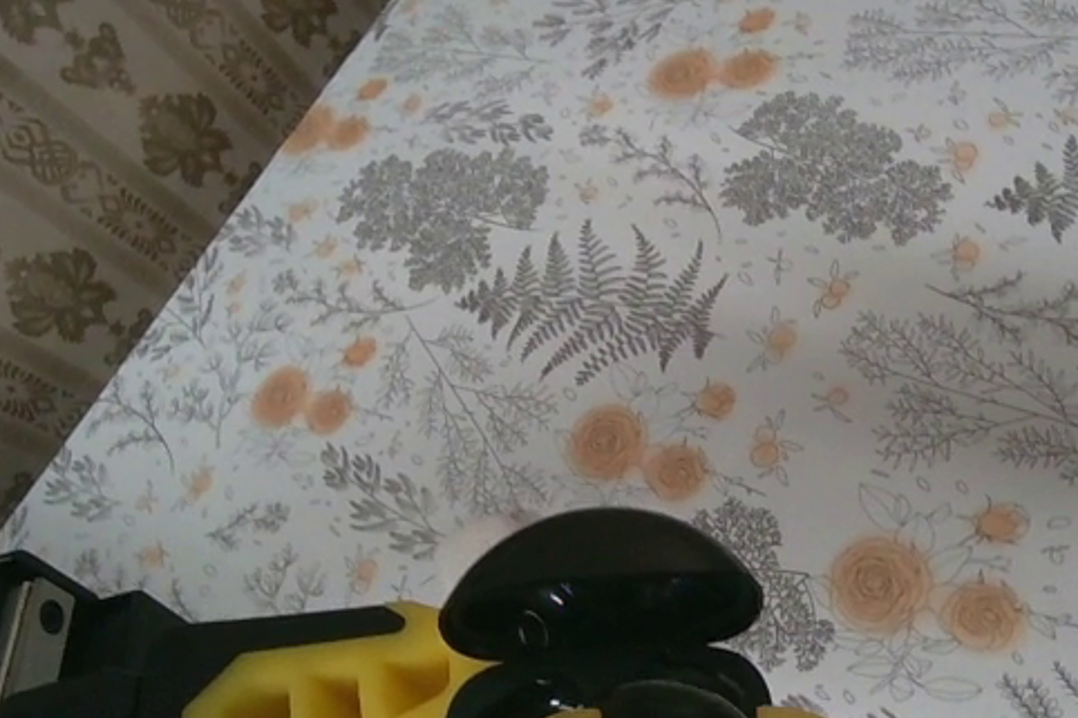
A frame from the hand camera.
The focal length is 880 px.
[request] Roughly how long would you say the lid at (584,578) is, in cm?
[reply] ~4.1cm.
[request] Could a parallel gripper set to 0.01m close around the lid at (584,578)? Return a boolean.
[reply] False
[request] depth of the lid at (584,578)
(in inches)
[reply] ~4.7in.
